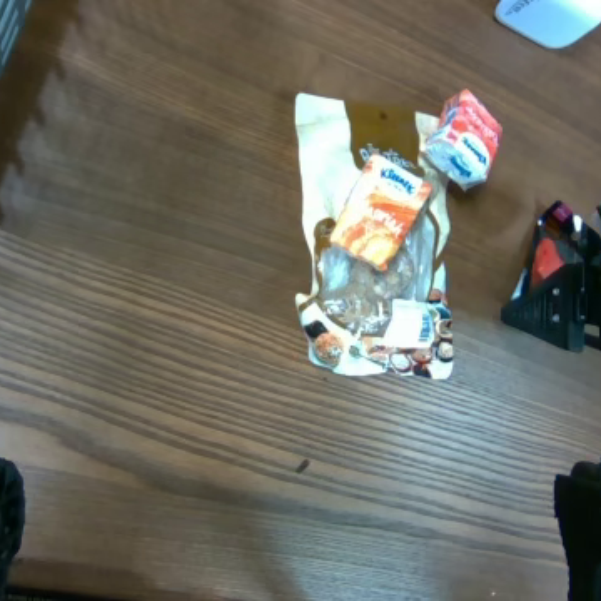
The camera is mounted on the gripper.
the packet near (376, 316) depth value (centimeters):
43
